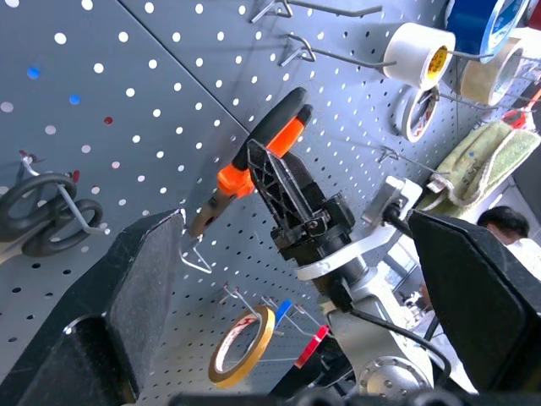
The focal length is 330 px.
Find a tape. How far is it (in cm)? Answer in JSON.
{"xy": [418, 46], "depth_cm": 33.5}
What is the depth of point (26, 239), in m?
0.217
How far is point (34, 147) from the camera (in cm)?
19.4
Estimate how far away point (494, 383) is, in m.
0.069
